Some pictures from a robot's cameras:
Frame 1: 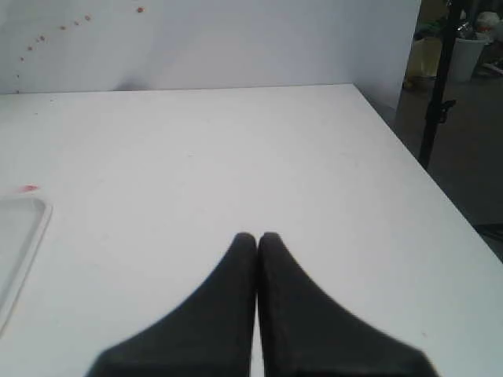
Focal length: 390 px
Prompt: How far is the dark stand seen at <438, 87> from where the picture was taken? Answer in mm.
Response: 836 mm.

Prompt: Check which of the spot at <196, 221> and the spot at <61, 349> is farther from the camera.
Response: The spot at <196, 221>.

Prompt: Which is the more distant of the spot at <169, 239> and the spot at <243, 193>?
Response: The spot at <243, 193>.

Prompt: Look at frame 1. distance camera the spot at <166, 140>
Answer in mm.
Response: 557 mm.

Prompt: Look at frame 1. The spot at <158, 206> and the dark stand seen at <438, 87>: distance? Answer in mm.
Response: 684 mm.

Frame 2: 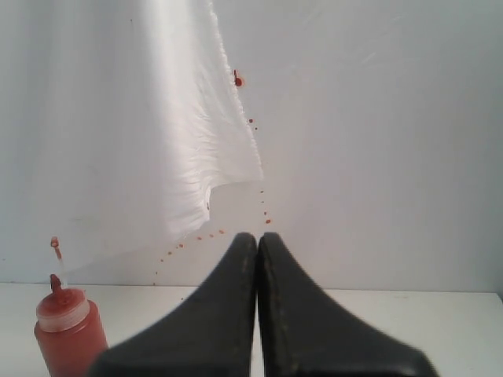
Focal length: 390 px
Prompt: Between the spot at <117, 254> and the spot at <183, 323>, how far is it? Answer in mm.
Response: 719 mm.

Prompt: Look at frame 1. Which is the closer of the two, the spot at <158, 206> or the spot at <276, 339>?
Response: The spot at <276, 339>.

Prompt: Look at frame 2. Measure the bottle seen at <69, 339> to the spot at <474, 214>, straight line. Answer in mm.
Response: 589 mm.

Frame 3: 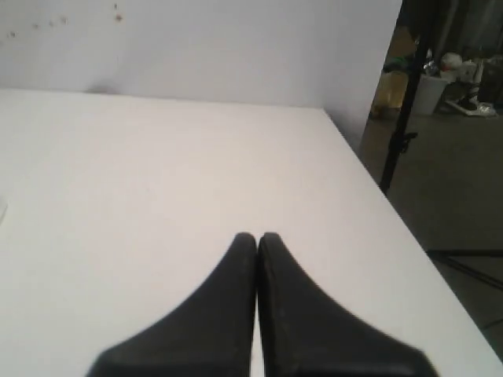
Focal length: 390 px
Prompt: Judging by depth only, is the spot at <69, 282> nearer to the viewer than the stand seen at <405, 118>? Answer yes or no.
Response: Yes.

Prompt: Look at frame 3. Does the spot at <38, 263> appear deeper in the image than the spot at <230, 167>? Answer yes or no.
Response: No.

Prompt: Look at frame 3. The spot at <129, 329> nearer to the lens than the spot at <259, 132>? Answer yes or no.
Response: Yes.

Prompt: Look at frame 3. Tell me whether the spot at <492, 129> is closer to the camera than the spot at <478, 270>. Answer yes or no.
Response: No.

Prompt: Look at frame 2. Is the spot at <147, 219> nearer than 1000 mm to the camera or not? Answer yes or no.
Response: Yes.

